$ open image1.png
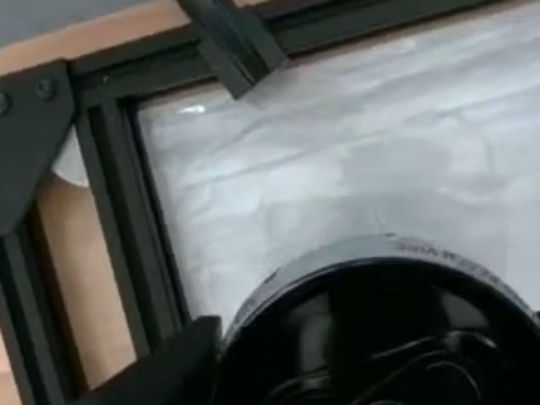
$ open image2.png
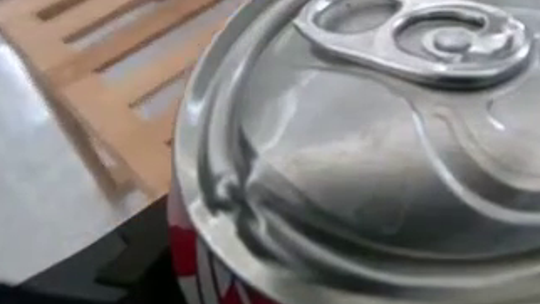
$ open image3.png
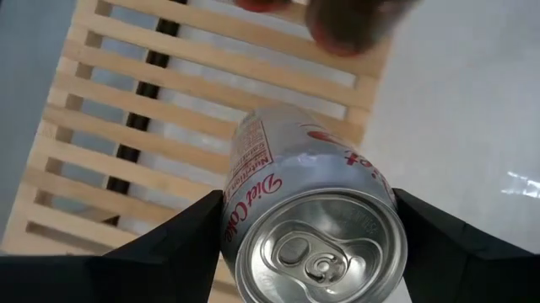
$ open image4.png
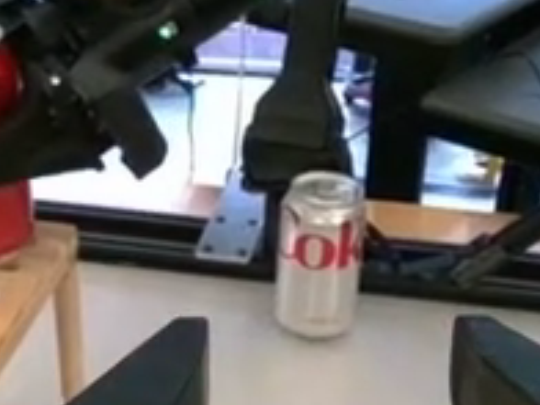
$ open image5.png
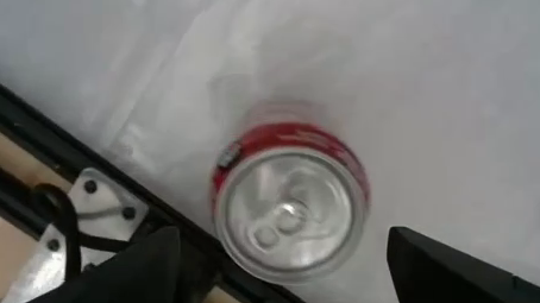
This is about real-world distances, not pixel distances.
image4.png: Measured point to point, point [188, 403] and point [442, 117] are 96.4 centimetres apart.
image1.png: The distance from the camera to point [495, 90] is 22.0 centimetres.
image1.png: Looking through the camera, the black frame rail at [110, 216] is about 24.2 centimetres away.
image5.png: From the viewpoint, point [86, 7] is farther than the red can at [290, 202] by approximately 3.8 centimetres.
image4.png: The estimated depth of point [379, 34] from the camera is 102.9 centimetres.
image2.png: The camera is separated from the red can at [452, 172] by 6.2 centimetres.
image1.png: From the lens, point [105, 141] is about 24.4 centimetres away.
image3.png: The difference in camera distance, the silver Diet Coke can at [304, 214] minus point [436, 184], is -30.0 centimetres.
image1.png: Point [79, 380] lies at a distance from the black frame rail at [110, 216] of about 7.3 centimetres.
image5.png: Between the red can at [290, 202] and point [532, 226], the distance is 18.8 centimetres.
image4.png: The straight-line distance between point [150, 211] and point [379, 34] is 35.0 centimetres.
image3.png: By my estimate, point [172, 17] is 21.8 centimetres from the camera.
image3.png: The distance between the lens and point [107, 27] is 22.0 centimetres.
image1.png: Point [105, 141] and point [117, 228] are 3.6 centimetres apart.
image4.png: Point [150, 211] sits 87.5 centimetres from the camera.
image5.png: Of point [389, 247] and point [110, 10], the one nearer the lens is point [389, 247].
